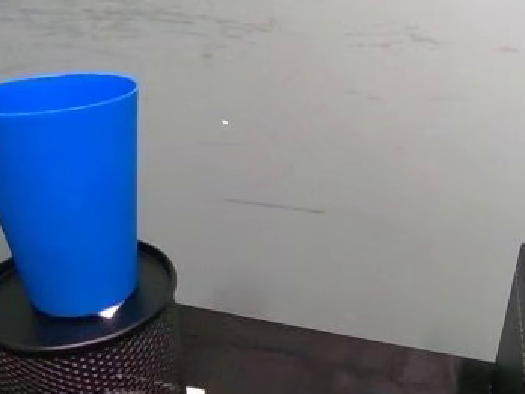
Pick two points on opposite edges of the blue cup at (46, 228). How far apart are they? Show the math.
Real span: about 9.3 cm
Edges: (46, 76), (46, 313)
Span in pixels = 313 - 76 = 237 px
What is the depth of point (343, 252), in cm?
64.7
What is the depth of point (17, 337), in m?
0.215
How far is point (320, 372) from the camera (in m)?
0.340
